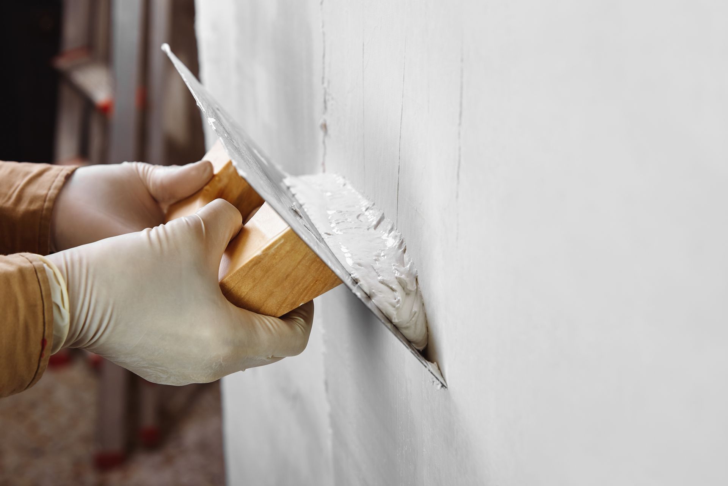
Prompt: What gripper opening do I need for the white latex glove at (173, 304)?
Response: approximately 9.1 cm

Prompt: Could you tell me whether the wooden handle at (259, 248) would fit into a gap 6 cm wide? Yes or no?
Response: yes

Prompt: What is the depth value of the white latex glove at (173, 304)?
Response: approximately 40.3 cm

